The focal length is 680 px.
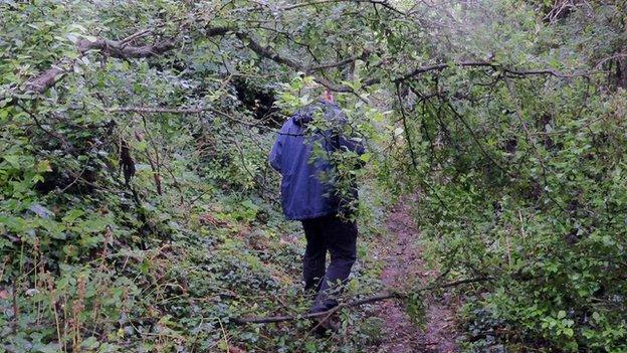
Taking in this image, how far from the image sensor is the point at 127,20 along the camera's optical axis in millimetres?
5969

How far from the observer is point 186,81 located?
5.27 m

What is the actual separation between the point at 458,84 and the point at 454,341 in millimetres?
2632

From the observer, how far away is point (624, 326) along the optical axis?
4.32 meters

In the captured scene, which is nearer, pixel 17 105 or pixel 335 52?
pixel 17 105

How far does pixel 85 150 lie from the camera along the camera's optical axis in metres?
5.14

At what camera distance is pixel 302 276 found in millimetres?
6875

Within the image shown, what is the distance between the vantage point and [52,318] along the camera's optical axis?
12.6 ft

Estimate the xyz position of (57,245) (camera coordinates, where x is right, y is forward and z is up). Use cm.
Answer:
(-178, 474, -48)

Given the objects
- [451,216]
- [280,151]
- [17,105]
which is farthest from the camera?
[280,151]

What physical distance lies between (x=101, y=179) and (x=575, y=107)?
3.70 meters

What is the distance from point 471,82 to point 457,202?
92cm

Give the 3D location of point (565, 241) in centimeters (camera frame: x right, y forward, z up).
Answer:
(167, 450, -43)

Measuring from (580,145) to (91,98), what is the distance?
314cm

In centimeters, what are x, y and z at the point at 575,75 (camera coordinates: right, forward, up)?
(166, 430, 64)

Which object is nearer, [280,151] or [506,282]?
[506,282]

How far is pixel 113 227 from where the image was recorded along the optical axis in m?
5.05

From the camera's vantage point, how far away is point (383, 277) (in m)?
8.03

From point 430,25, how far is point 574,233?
1.70 m

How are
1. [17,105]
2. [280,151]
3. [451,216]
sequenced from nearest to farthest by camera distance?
[17,105]
[451,216]
[280,151]

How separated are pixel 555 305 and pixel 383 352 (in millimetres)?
1571

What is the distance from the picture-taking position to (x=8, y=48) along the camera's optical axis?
471 cm
